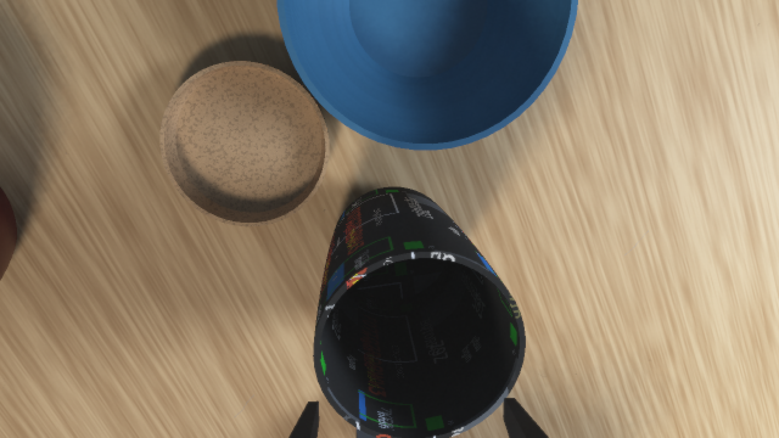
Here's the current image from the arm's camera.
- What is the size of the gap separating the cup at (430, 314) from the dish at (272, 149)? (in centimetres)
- 1.9 centimetres
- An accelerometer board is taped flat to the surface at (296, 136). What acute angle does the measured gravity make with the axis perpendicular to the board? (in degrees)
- 0 degrees
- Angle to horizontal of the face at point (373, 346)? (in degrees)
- 88 degrees
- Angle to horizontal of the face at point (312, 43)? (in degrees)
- 56 degrees
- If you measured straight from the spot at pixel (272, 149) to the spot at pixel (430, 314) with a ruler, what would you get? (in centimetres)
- 11.9 centimetres
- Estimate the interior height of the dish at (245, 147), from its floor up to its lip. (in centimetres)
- 1.2 centimetres
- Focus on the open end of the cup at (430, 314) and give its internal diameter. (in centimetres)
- 7.2 centimetres
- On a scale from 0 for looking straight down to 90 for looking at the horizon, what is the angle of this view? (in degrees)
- 17 degrees
